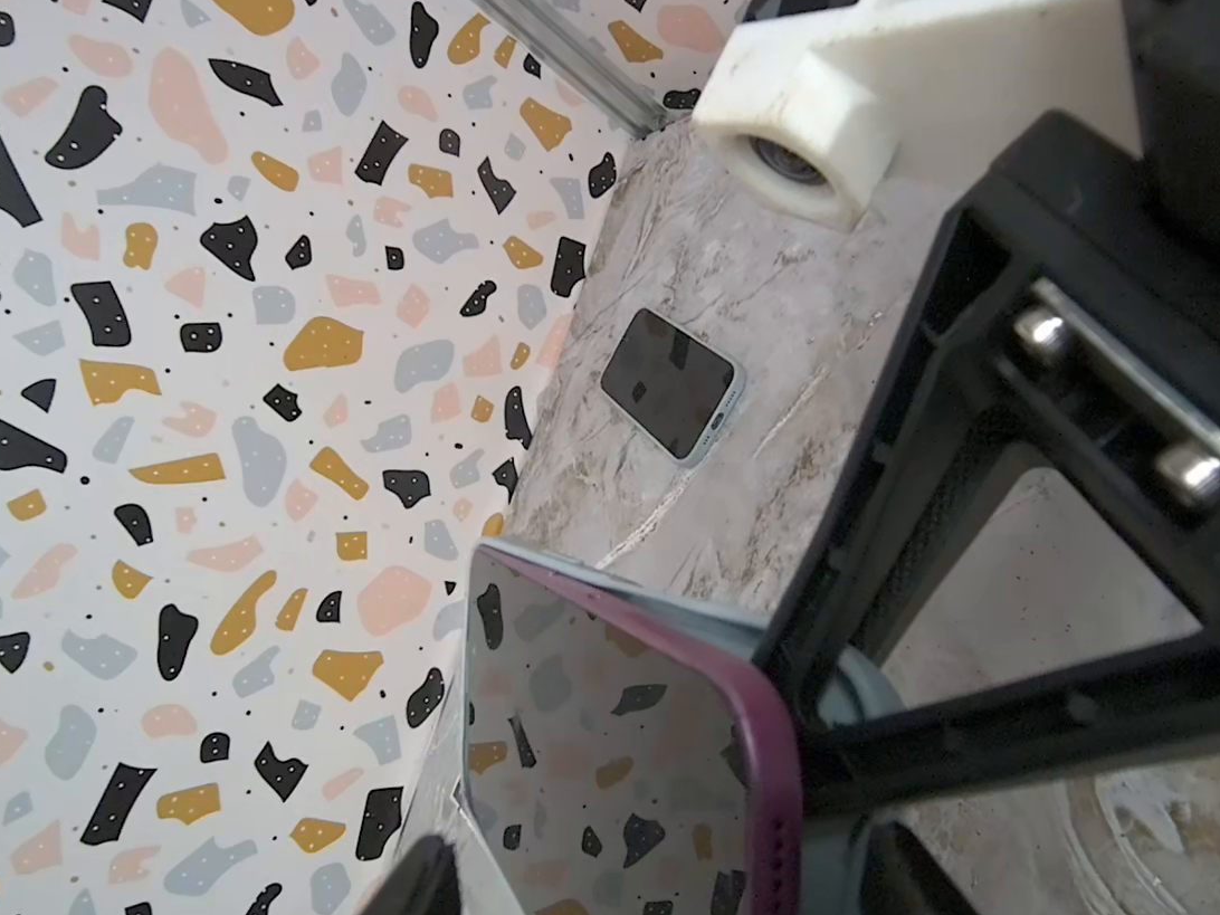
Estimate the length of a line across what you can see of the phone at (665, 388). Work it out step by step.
Actual size ≈ 7.1 cm
Opposite edges: (641, 428), (696, 340)
Apparent size = √((696 − 641)² + (428 − 340)²) = 104 px
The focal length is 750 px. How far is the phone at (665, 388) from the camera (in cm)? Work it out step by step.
Distance = focal length × actual size / apparent size = 750 × 7.1 / 104 = 51.2 cm
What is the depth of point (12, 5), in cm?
48.8
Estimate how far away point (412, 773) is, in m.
0.660
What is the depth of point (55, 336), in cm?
50.6
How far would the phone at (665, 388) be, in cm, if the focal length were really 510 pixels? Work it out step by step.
Distance = focal length × actual size / apparent size = 510 × 7.1 / 104 = 34.8 cm
